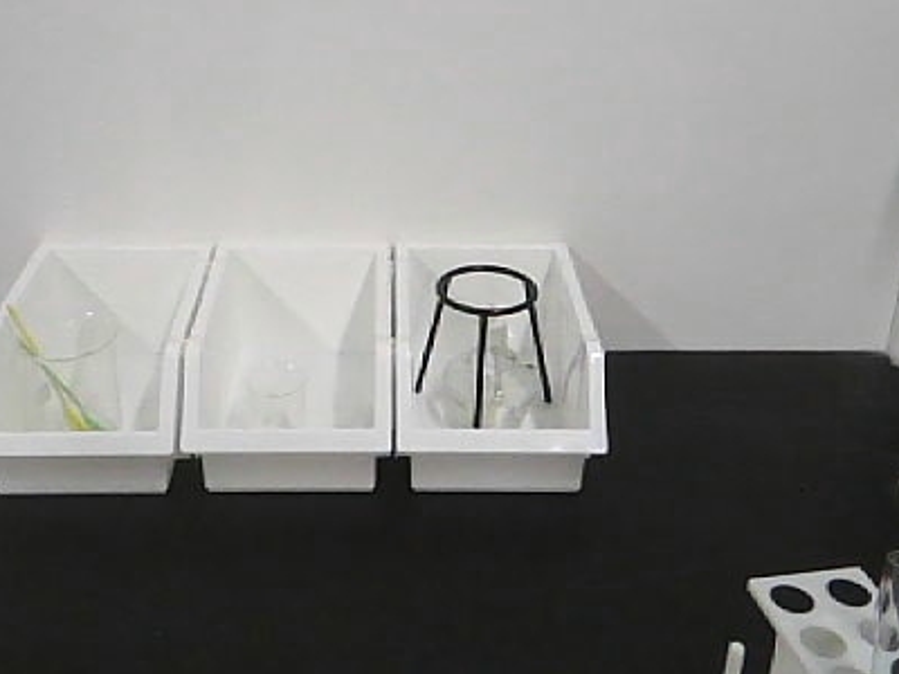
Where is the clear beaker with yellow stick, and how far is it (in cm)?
(79, 369), 98.9 cm
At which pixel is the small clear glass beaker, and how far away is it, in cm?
(277, 383), 97.2 cm
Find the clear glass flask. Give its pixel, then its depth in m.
(511, 403), 0.910 m
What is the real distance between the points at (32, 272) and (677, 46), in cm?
59.0
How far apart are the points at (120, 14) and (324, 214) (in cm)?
24.2
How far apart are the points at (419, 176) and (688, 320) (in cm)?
28.6
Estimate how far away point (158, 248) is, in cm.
98.4
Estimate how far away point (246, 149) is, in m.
0.957
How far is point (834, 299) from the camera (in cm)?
102.2
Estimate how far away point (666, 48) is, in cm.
91.7
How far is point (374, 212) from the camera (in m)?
0.978
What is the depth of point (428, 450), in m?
0.811
